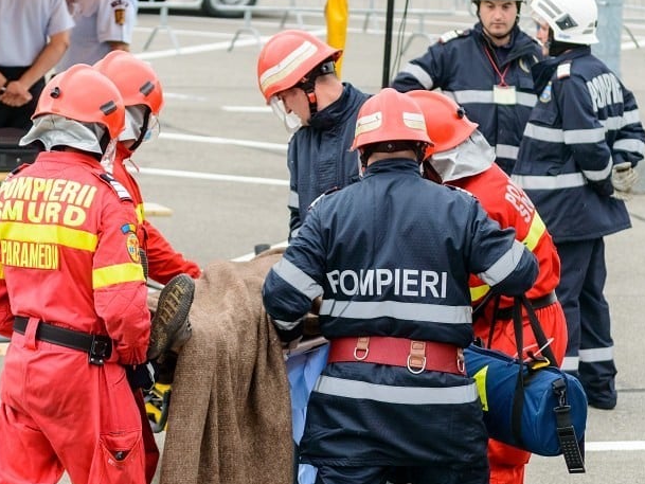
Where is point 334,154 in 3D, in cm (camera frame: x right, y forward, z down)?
(4, 1166, -33)

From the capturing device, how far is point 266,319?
10.3 m

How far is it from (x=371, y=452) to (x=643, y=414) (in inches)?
237

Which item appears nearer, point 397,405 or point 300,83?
point 397,405

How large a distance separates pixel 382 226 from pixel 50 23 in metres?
9.75

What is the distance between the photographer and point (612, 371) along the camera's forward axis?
15.8 m

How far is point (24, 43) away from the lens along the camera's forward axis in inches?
752

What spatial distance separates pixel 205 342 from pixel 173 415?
10.2 inches

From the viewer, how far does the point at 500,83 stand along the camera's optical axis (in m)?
16.6

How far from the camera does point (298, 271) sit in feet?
32.0

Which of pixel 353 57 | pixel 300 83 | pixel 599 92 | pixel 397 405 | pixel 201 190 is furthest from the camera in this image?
pixel 353 57

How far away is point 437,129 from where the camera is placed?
10.8 metres

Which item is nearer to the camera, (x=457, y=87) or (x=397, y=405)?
(x=397, y=405)

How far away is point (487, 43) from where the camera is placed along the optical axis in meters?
16.7

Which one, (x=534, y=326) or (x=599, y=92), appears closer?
(x=534, y=326)

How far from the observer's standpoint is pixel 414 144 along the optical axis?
10.0m

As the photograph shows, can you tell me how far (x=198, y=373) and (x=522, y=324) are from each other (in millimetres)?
1536

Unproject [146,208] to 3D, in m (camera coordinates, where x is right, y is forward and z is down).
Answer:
(-0.96, 17.10, -0.19)

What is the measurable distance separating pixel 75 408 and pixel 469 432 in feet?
4.06

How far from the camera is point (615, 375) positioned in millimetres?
16161

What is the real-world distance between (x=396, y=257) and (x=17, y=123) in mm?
9869

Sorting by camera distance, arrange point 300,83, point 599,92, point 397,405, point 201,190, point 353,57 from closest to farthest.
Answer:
point 397,405 → point 300,83 → point 599,92 → point 201,190 → point 353,57

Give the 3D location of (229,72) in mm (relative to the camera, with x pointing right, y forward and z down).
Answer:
(-1048, 35198, -1906)
